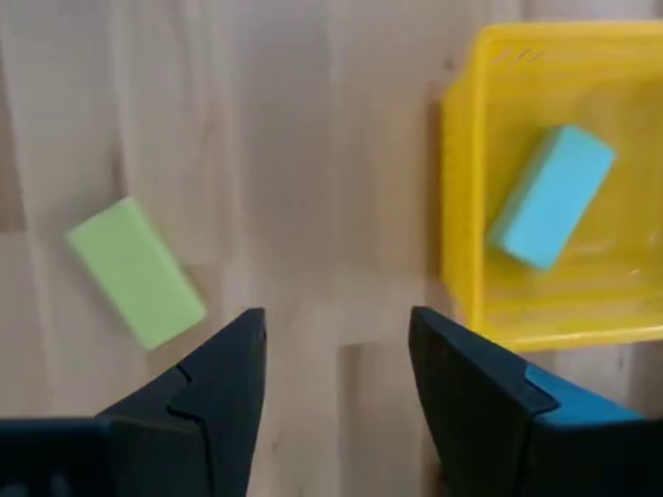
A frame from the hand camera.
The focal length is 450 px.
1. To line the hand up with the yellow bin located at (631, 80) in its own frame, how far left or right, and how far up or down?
right by 14.4cm; up by 5.7cm
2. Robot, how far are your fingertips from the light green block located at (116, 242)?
around 11.8cm
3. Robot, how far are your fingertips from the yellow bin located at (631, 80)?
around 20.1cm
